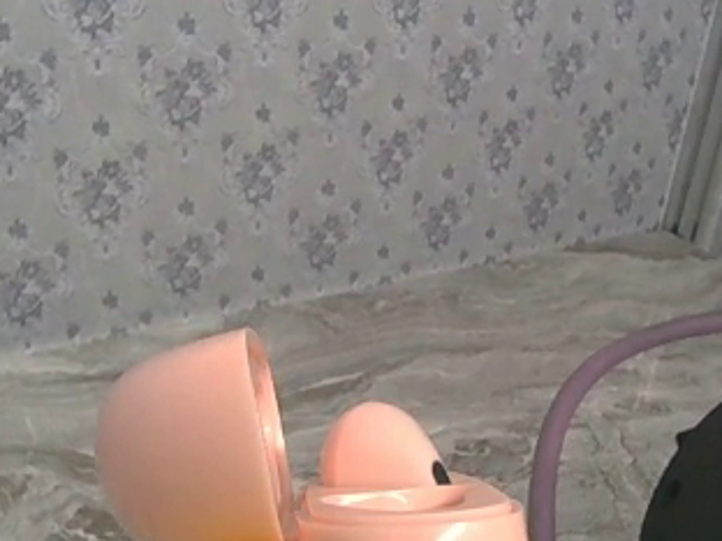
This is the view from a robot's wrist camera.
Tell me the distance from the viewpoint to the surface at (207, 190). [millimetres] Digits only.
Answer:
667
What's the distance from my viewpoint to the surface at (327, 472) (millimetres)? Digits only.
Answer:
97
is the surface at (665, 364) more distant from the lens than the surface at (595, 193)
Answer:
no
